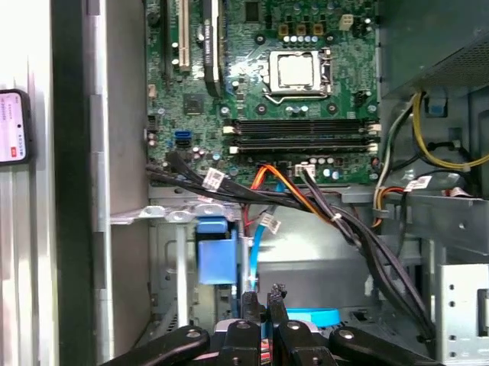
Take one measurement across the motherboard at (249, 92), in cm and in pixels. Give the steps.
Real span ≈ 24.2 cm
Edges: (147, 92), (377, 92)
Span in the image = 377 - 147 = 230 px
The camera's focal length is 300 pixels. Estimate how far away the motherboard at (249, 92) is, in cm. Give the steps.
Distance = focal length · real span / span in the image = 300 · 24.2 / 230 = 31.6 cm
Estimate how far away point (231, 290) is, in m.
0.185
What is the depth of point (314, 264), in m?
0.340
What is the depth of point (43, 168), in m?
0.333
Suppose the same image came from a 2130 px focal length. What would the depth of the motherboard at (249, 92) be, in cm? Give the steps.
Distance = focal length · real span / span in the image = 2130 · 24.2 / 230 = 224.1 cm
